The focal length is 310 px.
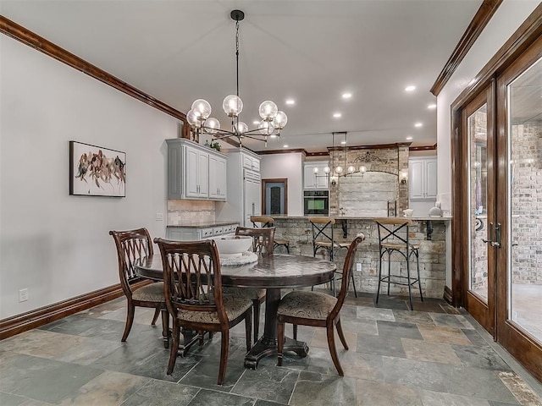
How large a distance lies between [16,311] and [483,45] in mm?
4822

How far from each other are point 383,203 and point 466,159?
539 cm

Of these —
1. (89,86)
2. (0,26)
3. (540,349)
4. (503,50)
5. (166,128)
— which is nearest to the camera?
(540,349)

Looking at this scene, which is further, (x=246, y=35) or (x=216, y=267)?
(x=246, y=35)

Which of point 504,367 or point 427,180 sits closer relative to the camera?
point 504,367

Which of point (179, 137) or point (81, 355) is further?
point (179, 137)

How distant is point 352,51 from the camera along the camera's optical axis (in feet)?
10.7

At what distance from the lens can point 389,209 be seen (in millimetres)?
8562

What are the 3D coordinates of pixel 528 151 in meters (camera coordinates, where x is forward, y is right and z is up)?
(2.23, 1.84, 0.37)

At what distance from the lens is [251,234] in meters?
3.29

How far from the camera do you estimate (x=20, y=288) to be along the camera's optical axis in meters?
2.90

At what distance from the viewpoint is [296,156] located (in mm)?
8820

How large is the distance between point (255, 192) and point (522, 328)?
5.66 m

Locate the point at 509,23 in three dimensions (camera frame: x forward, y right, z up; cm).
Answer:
(226, 174, 131)

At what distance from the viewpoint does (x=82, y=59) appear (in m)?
3.44

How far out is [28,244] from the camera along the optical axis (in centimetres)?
296

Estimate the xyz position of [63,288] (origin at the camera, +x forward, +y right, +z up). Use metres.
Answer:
(3.31, -2.21, -0.91)

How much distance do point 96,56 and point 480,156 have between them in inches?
161

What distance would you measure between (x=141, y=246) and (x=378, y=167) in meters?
6.86

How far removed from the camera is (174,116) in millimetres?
5207

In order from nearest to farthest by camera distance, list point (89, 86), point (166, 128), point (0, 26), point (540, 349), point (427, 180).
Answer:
point (540, 349)
point (0, 26)
point (89, 86)
point (166, 128)
point (427, 180)

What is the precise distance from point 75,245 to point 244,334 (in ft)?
7.05

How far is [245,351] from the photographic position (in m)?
2.48
